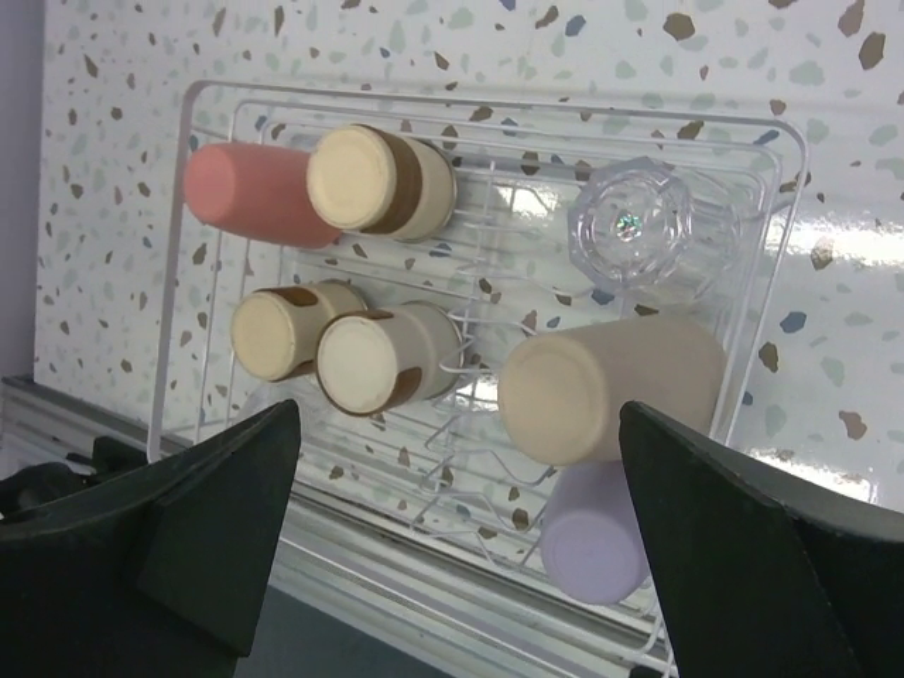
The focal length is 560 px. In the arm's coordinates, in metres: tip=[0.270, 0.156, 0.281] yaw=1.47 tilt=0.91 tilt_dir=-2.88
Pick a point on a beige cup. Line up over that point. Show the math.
Beige cup: at (567, 382)
Going straight down, the gripper lands at: (559, 377)
Offset right in the picture ≈ 0.004 m
Offset up in the picture ≈ -0.002 m
Picture right, in the arm's axes = (cos(yaw), sin(yaw)) = (cos(1.47), sin(1.47)) = (0.101, 0.995)
Picture up, in the arm's axes = (-sin(yaw), cos(yaw)) = (-0.995, 0.101)
Move = offset right · picture right + offset up · picture up = 0.004 · (0.101, 0.995) + (-0.002) · (-0.995, 0.101) = (0.002, 0.004) m
Target = tip + move = (0.270, 0.156) + (0.002, 0.004) = (0.272, 0.160) m
Length of the move = √(0.002² + 0.004²) = 0.004 m
Lined up to begin with (within 0.02 m)? 0.004 < 0.02, so yes
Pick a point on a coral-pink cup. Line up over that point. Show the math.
Coral-pink cup: at (246, 189)
Going straight down, the gripper lands at: (559, 377)
Offset right in the picture ≈ -0.222 m
Offset up in the picture ≈ 0.110 m
Picture right, in the arm's axes = (cos(yaw), sin(yaw)) = (cos(1.47), sin(1.47)) = (0.101, 0.995)
Picture up, in the arm's axes = (-sin(yaw), cos(yaw)) = (-0.995, 0.101)
Move = offset right · picture right + offset up · picture up = -0.222 · (0.101, 0.995) + 0.110 · (-0.995, 0.101) = (-0.132, -0.210) m
Target = tip + move = (0.270, 0.156) + (-0.132, -0.210) = (0.138, -0.054) m
Length of the move = √((-0.132)² + (-0.210)²) = 0.248 m
Lined up to begin with (within 0.02 m)? 0.248 ≥ 0.02, so no
